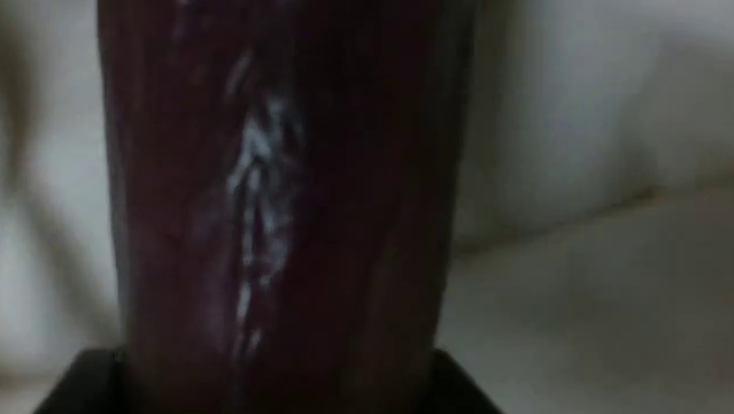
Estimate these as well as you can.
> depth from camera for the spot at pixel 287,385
8.6 cm
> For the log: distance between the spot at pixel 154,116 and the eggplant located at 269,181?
1.1 cm
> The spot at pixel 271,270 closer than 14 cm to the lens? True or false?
True
